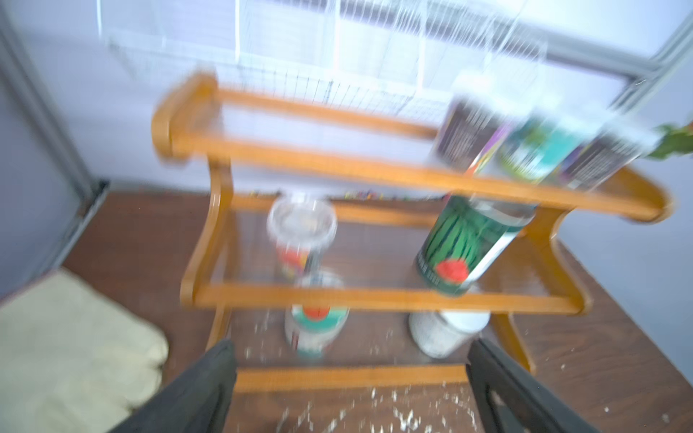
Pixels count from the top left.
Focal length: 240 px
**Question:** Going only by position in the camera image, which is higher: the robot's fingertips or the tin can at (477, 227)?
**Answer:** the tin can at (477, 227)

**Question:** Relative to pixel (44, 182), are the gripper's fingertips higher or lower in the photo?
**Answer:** lower

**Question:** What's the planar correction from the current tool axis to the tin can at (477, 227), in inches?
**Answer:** right: 4.8 / down: 1.1

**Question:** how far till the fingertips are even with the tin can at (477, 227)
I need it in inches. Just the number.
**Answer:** 5.4

